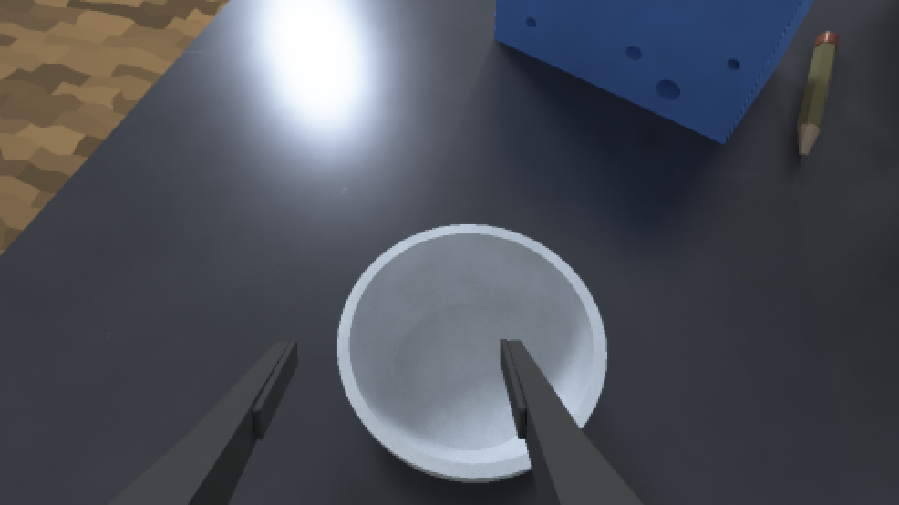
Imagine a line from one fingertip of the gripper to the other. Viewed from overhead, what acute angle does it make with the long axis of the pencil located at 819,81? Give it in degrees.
62
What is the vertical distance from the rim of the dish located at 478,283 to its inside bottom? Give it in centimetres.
4
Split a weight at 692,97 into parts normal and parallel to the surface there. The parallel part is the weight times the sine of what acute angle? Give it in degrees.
90
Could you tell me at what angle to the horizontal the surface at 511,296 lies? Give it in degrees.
61
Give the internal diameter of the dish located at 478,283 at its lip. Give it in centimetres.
8
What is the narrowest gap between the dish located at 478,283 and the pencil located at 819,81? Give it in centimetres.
15
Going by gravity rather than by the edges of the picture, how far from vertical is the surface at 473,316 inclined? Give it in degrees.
90
